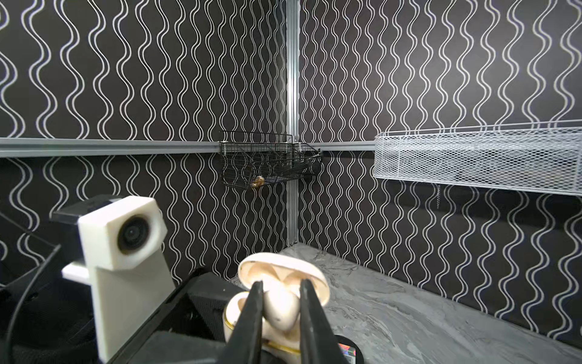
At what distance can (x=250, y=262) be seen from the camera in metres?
0.118

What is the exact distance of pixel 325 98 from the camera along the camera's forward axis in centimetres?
78.9

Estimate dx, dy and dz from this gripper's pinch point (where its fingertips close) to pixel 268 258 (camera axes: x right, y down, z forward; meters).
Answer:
(-0.009, -0.008, 0.020)

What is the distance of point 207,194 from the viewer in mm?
620

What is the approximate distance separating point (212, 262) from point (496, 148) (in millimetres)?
806

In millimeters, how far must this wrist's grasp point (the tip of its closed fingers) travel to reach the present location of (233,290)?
57

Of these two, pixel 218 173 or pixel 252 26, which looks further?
pixel 252 26

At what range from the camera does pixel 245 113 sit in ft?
2.294

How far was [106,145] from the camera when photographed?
415 mm

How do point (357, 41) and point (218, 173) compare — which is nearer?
point (218, 173)

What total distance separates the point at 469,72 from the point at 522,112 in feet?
0.470

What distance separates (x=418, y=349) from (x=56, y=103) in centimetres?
82.8

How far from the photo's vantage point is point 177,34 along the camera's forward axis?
51.1 centimetres

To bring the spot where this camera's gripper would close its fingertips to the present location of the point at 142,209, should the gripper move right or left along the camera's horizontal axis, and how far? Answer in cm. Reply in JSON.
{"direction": "left", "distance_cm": 8.1}

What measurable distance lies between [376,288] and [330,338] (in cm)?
64.0

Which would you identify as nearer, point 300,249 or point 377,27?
point 377,27

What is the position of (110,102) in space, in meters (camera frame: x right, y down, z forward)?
(-0.363, -0.148, 0.430)

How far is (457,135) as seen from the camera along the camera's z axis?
1.685 feet

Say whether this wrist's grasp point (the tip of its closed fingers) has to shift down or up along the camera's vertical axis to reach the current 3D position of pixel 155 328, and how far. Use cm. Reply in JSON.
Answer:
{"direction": "down", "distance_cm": 3.3}

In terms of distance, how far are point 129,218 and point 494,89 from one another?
748 millimetres

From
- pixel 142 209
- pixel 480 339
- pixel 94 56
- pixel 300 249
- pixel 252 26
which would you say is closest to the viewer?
pixel 142 209

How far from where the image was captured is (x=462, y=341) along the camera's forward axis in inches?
16.93

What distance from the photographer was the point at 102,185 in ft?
1.421

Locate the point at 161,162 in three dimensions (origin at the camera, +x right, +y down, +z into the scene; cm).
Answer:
(-30.7, -3.8, 51.6)

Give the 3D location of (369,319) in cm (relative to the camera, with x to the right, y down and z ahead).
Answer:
(21.0, 31.5, 48.5)

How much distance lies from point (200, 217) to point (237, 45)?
51.6cm

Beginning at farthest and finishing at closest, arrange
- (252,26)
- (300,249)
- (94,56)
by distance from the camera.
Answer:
(300,249)
(252,26)
(94,56)
